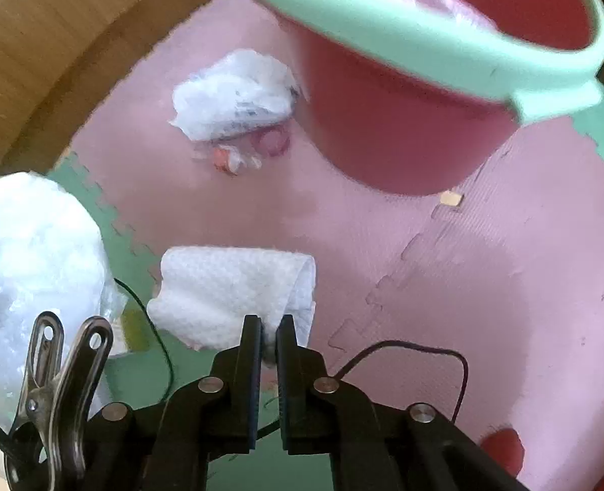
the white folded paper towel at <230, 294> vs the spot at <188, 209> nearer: the white folded paper towel at <230, 294>
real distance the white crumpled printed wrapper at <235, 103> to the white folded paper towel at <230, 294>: 10.4 in
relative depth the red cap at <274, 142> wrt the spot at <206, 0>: -3.6 in
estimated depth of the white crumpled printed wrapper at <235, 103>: 12.5 in
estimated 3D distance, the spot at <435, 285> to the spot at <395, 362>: 3.5 in
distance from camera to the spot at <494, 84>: 3.6 in
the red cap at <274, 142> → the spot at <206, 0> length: 15.5 in
